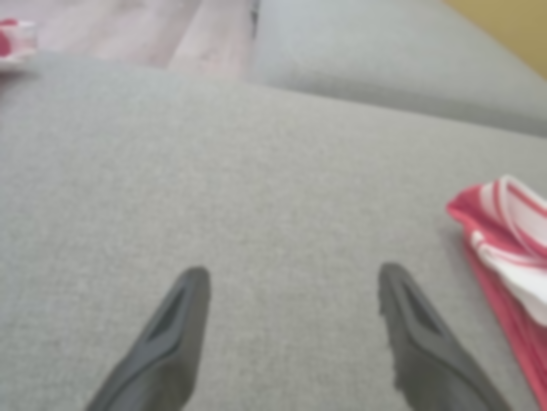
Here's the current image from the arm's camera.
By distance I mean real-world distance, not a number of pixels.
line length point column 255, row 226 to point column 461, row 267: 12.8 centimetres
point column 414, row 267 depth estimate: 25.1 centimetres
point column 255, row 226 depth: 25.7 centimetres
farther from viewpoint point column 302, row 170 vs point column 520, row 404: point column 302, row 170
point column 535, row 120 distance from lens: 71.0 centimetres
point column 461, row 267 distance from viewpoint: 25.9 centimetres
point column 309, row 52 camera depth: 70.6 centimetres
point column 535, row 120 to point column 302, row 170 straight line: 58.3 centimetres
